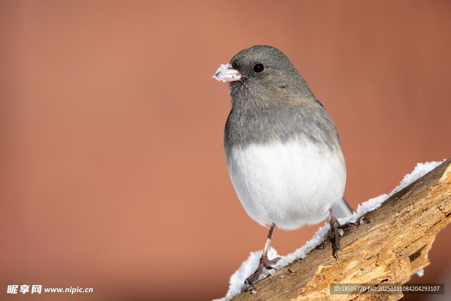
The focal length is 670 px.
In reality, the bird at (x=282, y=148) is 2.5 inches wide.
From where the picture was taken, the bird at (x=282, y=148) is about 13.7 inches away.
